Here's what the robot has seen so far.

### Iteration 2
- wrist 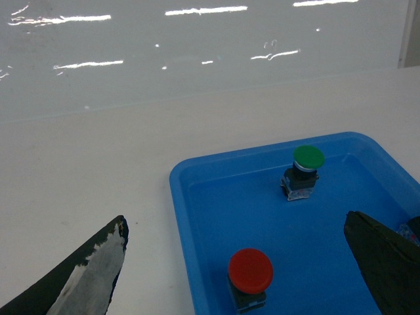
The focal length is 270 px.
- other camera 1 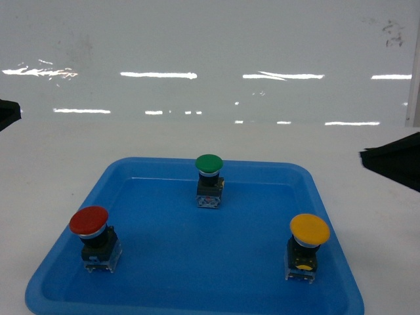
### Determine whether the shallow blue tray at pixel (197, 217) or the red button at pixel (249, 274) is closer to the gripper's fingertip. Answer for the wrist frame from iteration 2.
The red button sits closer.


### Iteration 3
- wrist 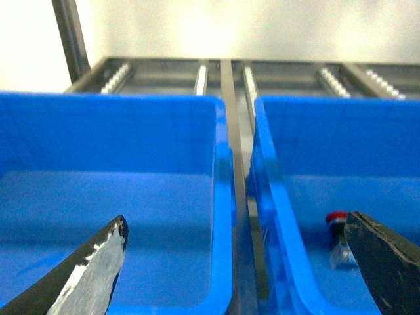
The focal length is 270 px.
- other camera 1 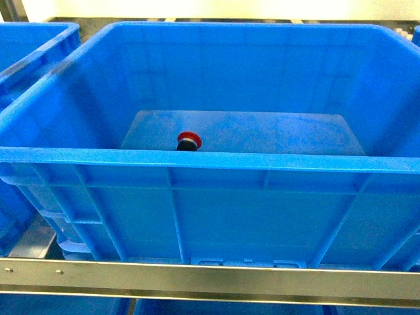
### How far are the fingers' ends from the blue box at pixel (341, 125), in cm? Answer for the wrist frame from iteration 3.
38.6 cm from the fingertips.

